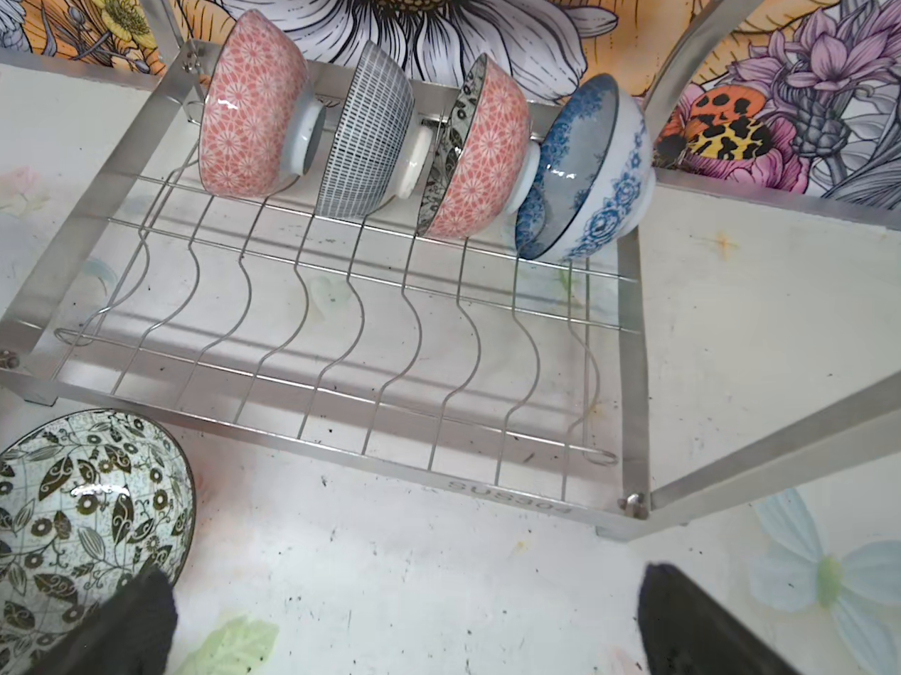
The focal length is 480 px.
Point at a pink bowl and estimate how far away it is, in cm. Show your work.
Location: (261, 116)
Edge pixels: (208, 96), (321, 121)
Size in pixels = √((321 - 208)² + (121 - 96)²) = 116 px
True size ≈ 7.1 cm
Distance from the camera = focal length × true size / size in pixels = 480 × 7.1 / 116 = 29.4 cm
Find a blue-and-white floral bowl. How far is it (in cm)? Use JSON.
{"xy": [588, 196], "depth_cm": 26.9}
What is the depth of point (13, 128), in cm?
43.4
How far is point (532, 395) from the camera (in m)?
0.337
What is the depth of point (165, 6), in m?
0.358
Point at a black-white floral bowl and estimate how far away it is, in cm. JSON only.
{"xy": [81, 506], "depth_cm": 27.8}
